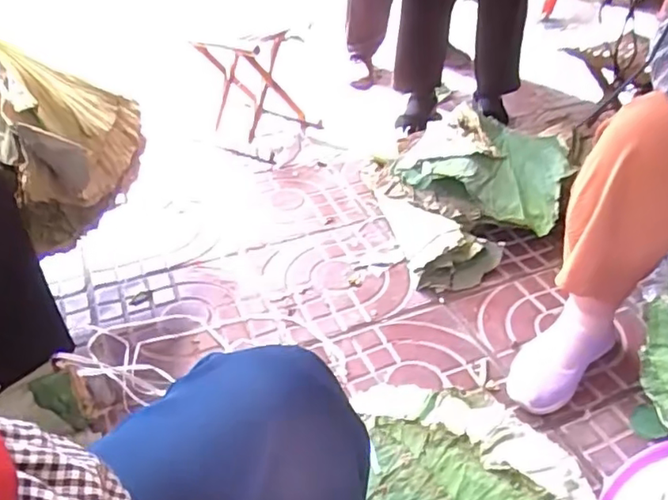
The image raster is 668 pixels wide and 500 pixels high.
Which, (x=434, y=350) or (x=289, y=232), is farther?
(x=289, y=232)

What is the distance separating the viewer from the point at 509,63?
162.7 centimetres

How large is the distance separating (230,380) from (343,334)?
0.700 m

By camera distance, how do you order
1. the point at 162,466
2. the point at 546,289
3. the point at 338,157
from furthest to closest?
the point at 338,157 > the point at 546,289 > the point at 162,466

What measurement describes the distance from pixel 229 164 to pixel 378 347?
0.763m

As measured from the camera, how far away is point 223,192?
145.2 cm

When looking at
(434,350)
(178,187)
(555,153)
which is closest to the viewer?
(434,350)

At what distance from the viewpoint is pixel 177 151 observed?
4.990 ft

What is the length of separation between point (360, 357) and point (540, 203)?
537 millimetres

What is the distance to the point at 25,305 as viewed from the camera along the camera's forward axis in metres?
0.742

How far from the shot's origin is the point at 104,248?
127.9cm

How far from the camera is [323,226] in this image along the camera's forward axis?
133.7 centimetres

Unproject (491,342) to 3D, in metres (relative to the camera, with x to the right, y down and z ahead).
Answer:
(0.278, 0.164, 1.046)

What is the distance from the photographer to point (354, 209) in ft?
4.612

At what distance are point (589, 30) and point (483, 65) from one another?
1041 millimetres

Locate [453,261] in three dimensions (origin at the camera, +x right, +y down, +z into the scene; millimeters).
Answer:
(235, 22, 1165)

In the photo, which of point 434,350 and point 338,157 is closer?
point 434,350

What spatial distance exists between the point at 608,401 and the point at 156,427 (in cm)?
79.8

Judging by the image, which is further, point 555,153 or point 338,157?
point 338,157

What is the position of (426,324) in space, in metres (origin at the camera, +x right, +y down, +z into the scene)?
(0.170, 0.137, 1.088)

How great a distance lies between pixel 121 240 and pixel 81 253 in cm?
8.7

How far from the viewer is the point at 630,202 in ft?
2.470

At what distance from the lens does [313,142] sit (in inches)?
66.63
